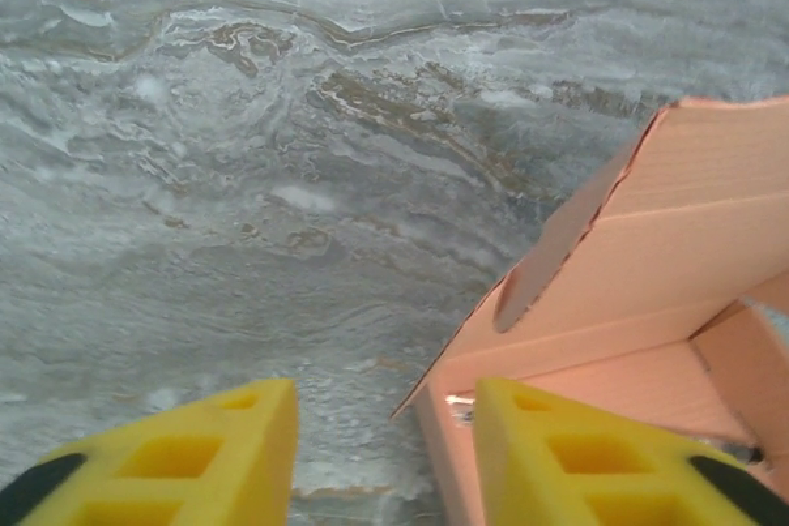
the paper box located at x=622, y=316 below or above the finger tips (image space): Above.
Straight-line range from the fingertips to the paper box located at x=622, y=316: 0.132 metres.
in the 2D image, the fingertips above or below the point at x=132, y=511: Above.
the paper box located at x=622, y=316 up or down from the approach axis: Down.
